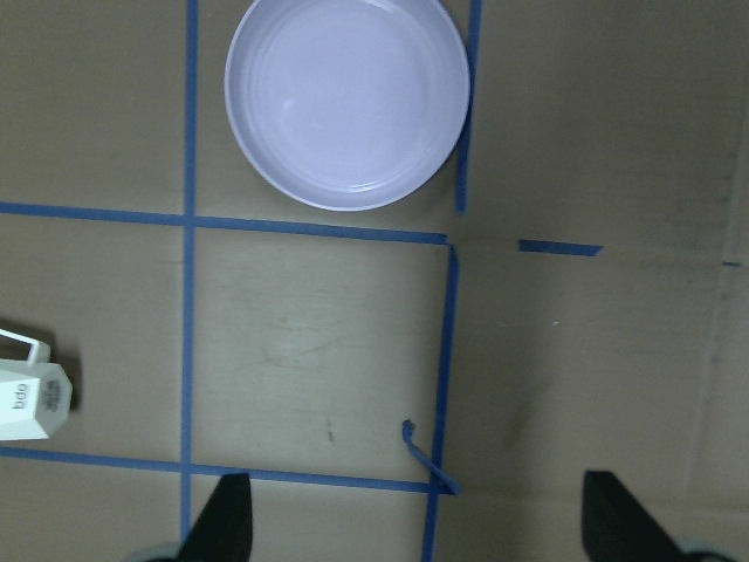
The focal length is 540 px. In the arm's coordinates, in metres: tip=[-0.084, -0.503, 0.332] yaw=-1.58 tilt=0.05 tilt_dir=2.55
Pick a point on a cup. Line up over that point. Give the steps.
Cup: at (35, 385)
Spot straight below the gripper: (401, 291)
Gap right in the image ~ -0.312 m
Gap up in the image ~ -0.071 m
Image right, in the arm's axes = (cos(yaw), sin(yaw)) = (cos(-1.58), sin(-1.58)) = (-0.009, -1.000)
Image up, in the arm's axes = (-sin(yaw), cos(yaw)) = (1.000, -0.009)
Move = gap right * image right + gap up * image up = -0.312 * (-0.009, -1.000) + (-0.071) * (1.000, -0.009) = (-0.068, 0.313) m
Goal = tip + move = (-0.084, -0.503) + (-0.068, 0.313) = (-0.152, -0.190) m
Distance to move = sqrt((-0.068)**2 + 0.313**2) = 0.320 m
Lined up before moving (within 0.02 m)? 0.320 >= 0.02, so no
